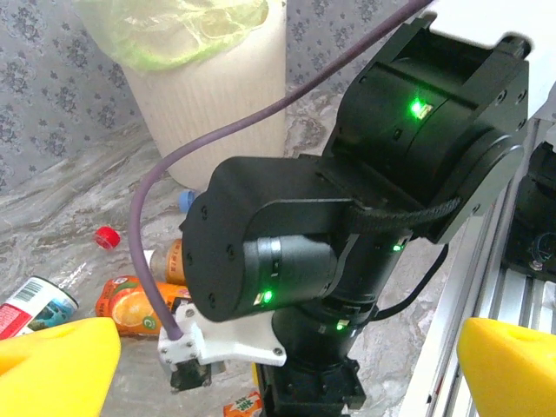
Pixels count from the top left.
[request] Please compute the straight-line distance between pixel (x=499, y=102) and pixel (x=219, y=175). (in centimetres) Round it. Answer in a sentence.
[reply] I'd say 12 cm.
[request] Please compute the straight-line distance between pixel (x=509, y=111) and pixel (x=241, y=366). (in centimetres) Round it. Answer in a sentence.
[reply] I'd say 33 cm.
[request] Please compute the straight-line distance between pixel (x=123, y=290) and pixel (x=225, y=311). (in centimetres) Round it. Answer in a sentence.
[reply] I'd say 28 cm.
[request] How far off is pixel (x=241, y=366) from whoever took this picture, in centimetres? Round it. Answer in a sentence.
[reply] I'd say 36 cm.
